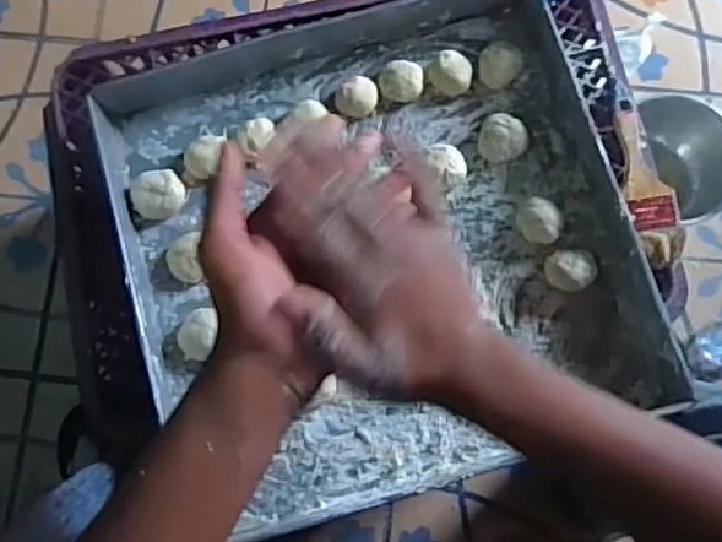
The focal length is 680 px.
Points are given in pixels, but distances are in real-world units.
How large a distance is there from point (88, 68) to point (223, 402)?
542 millimetres

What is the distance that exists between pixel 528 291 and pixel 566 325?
0.05 meters

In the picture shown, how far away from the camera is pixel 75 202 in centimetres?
71.7

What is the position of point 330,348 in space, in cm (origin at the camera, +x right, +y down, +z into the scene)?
(-1.5, 3.9, 34.3)

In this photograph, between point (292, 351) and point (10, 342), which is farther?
point (10, 342)

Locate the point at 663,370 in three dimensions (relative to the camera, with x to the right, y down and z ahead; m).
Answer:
(0.283, 0.094, 0.636)

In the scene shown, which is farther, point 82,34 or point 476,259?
point 82,34

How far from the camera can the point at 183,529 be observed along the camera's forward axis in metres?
0.33

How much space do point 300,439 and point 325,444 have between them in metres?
0.02

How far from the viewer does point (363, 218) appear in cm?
36.7

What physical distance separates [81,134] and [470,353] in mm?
542

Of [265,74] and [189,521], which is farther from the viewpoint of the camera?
[265,74]

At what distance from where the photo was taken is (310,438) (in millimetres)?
640

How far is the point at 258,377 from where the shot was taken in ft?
1.13

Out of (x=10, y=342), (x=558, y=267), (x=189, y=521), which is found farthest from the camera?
(x=10, y=342)

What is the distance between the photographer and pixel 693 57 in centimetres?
101.4

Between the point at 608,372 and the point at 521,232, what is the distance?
0.515 ft

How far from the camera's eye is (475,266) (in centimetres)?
67.8

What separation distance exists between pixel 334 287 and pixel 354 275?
0.01 m

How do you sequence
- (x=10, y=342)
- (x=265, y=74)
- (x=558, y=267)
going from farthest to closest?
(x=10, y=342)
(x=265, y=74)
(x=558, y=267)

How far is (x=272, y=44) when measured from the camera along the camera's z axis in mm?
714

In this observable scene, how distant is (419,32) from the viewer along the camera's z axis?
2.419 feet

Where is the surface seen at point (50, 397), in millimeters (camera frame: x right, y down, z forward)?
(-434, 178, 961)
